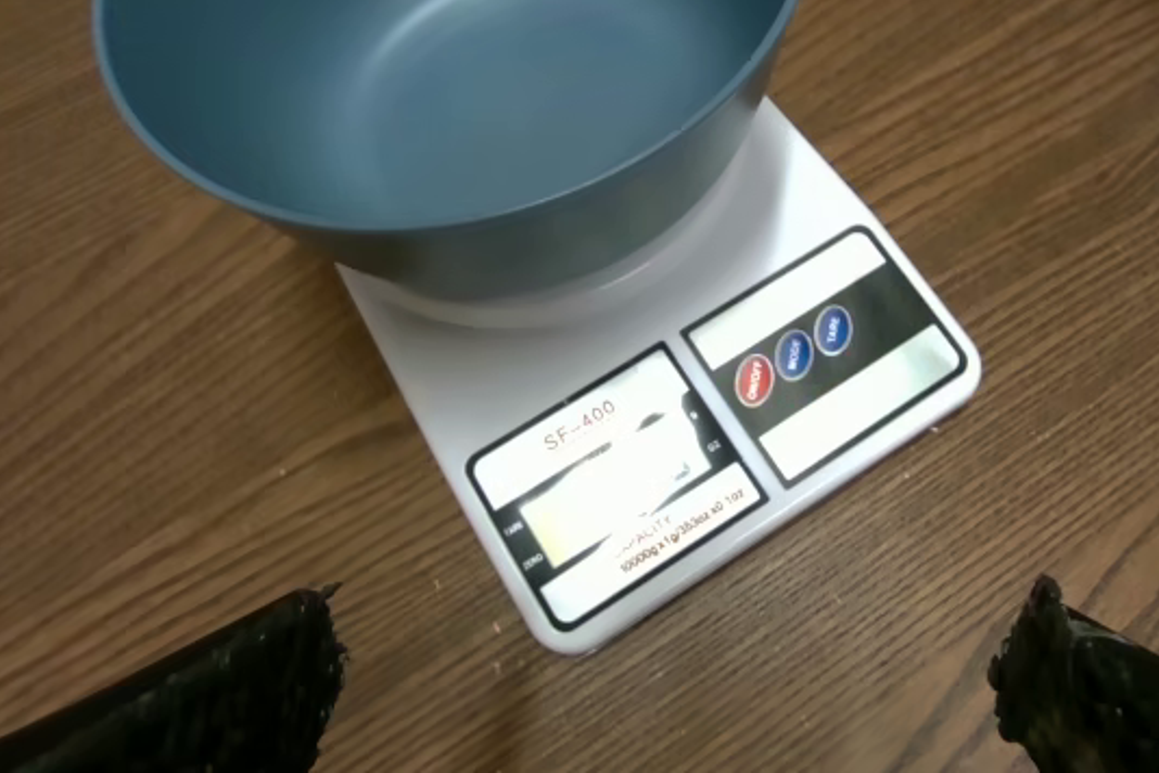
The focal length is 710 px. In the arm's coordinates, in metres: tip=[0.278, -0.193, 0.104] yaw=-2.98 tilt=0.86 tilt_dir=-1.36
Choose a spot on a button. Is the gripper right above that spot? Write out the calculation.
Button: pixel (834, 320)
Spot straight below the gripper: (701, 659)
Error right in the picture ≈ 0.041 m
Error up in the picture ≈ 0.095 m
Picture right, in the arm's axes = (cos(yaw), sin(yaw)) = (cos(-2.98), sin(-2.98)) = (-0.987, -0.161)
Picture up, in the arm's axes = (-sin(yaw), cos(yaw)) = (0.161, -0.987)
Move = error right × picture right + error up × picture up = 0.041 × (-0.987, -0.161) + 0.095 × (0.161, -0.987) = (-0.025, -0.100) m
New position = tip + move = (0.278, -0.193) + (-0.025, -0.100) = (0.253, -0.293) m
Length of the move = √((-0.025)² + (-0.100)²) = 0.103 m
Lined up (within 0.02 m)? 0.103 ≥ 0.02, so no
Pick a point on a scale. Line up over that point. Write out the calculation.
Scale: pixel (650, 404)
Spot straight below the gripper: (701, 659)
Error right in the picture ≈ -0.014 m
Error up in the picture ≈ 0.068 m
Picture right, in the arm's axes = (cos(yaw), sin(yaw)) = (cos(-2.98), sin(-2.98)) = (-0.987, -0.161)
Picture up, in the arm's axes = (-sin(yaw), cos(yaw)) = (0.161, -0.987)
Move = error right × picture right + error up × picture up = -0.014 × (-0.987, -0.161) + 0.068 × (0.161, -0.987) = (0.025, -0.065) m
New position = tip + move = (0.278, -0.193) + (0.025, -0.065) = (0.303, -0.258) m
Length of the move = √(0.025² + (-0.065)²) = 0.070 m
Lined up already (within 0.02 m)? 0.070 ≥ 0.02, so no
